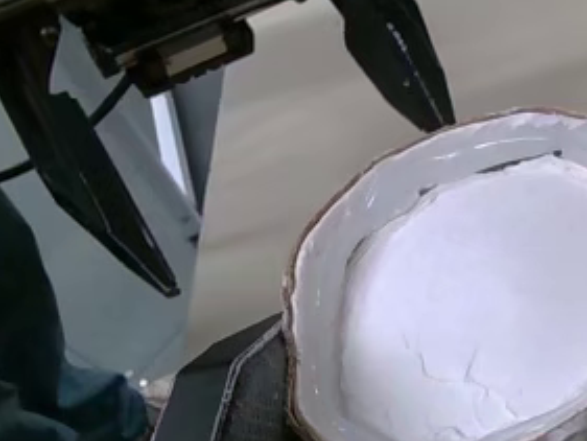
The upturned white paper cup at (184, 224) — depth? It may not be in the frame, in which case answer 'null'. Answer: null
For this image, determine the depth of the cup at (519, 391). It may not be in the frame, in which case answer 'null'. Answer: 8.0 cm.
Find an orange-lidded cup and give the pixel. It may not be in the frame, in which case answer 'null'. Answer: null
